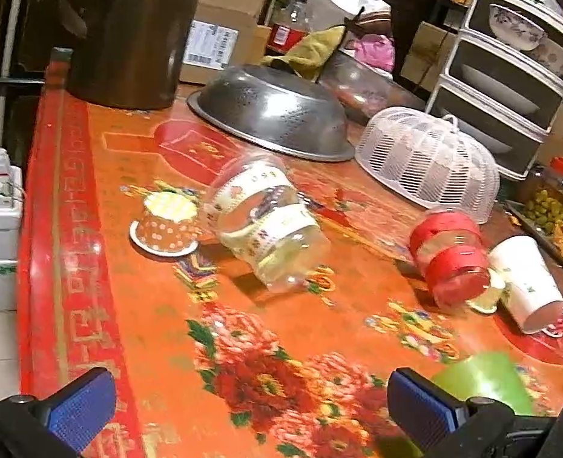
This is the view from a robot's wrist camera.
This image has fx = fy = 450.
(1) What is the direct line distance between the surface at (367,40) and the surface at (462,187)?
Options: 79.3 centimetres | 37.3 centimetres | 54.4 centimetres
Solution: 37.3 centimetres
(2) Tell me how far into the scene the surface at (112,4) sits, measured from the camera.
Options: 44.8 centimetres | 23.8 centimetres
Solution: 44.8 centimetres
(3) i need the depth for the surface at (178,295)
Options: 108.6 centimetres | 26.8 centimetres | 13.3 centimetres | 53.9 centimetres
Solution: 26.8 centimetres
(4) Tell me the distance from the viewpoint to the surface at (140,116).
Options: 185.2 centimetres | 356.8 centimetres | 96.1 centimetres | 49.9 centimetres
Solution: 49.9 centimetres
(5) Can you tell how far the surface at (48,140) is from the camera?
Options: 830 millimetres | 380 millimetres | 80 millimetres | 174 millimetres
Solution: 380 millimetres
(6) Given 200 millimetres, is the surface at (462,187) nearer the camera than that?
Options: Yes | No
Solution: No
